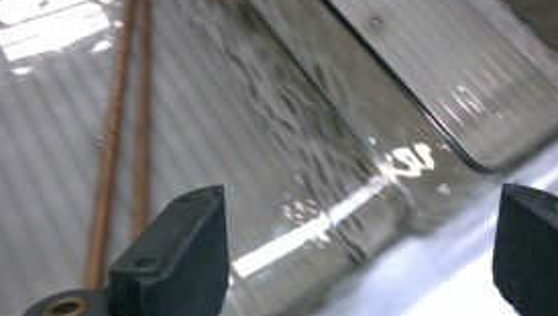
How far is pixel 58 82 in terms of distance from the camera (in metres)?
0.254

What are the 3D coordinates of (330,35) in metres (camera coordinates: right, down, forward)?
(0.022, -0.051, 0.186)

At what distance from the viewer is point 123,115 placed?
0.245 meters

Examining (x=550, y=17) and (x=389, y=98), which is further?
(x=550, y=17)

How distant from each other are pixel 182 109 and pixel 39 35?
9.5 centimetres

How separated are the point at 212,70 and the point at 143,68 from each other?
3.8 centimetres

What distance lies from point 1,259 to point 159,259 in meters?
0.170

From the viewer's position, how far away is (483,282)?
0.208m

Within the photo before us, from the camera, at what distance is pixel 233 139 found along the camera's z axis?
0.240m

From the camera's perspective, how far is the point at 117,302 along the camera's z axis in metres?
0.071

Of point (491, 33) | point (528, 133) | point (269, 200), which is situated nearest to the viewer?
point (269, 200)

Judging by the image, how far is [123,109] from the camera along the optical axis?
247 mm

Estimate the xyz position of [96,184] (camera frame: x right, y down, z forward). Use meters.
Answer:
(-0.087, 0.013, 0.224)

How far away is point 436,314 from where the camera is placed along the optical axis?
20.0 centimetres

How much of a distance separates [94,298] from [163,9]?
24.5cm

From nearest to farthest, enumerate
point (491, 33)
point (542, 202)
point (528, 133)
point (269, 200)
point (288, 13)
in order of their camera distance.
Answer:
point (542, 202) → point (288, 13) → point (269, 200) → point (528, 133) → point (491, 33)

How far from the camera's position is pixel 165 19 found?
0.919ft

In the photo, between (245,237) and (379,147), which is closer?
(379,147)

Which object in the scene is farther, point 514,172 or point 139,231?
point 514,172

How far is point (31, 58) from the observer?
262 mm

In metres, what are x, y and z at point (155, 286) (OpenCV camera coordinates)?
(-0.018, 0.019, 0.067)

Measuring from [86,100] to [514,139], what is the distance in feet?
0.791

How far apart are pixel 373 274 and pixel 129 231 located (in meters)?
0.118
